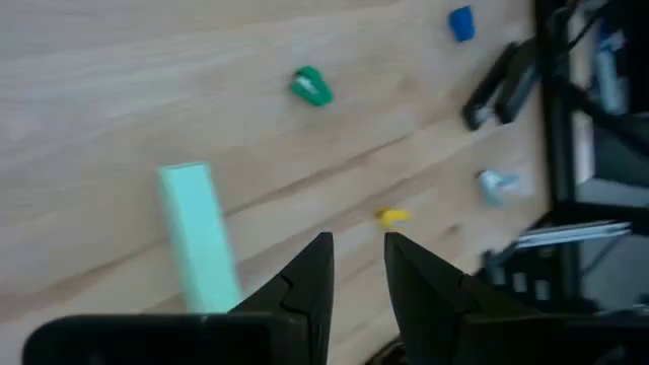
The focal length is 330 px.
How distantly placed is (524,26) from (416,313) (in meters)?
0.556

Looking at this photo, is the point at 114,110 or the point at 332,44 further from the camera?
the point at 332,44

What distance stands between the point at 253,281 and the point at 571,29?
602 mm

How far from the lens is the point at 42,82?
0.672 feet

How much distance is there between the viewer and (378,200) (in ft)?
1.200

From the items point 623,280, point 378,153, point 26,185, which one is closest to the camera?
point 26,185

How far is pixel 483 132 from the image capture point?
45.5 cm

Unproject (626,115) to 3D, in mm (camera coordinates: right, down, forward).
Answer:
(659, -157, 717)

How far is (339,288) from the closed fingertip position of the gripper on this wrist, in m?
0.256

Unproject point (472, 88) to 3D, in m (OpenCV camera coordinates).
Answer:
(0.191, -0.129, 0.432)

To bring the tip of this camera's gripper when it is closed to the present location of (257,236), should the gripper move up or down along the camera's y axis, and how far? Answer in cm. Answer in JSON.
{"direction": "down", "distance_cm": 2.6}

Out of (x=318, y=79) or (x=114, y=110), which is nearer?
(x=114, y=110)

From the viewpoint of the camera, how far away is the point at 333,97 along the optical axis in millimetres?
320

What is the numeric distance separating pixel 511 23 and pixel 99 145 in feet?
1.717

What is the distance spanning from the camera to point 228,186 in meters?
0.275

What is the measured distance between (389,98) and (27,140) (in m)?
0.307

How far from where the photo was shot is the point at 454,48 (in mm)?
406

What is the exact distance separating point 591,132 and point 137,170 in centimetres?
79.4

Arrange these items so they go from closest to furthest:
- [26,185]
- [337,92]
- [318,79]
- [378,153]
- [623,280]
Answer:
[26,185], [318,79], [337,92], [378,153], [623,280]

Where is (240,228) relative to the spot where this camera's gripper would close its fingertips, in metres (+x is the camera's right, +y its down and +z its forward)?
(-0.085, 0.018, 0.175)

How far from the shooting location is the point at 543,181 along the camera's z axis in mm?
561

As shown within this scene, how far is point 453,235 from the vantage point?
1.460 feet

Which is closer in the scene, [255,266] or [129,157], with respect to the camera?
[129,157]

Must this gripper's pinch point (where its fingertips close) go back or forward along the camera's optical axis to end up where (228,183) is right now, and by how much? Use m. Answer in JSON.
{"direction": "forward", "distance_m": 0.165}

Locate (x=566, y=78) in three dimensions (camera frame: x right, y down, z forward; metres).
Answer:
(0.372, -0.168, 0.507)

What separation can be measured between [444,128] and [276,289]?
1.279 ft

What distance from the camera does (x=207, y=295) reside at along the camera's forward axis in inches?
8.54
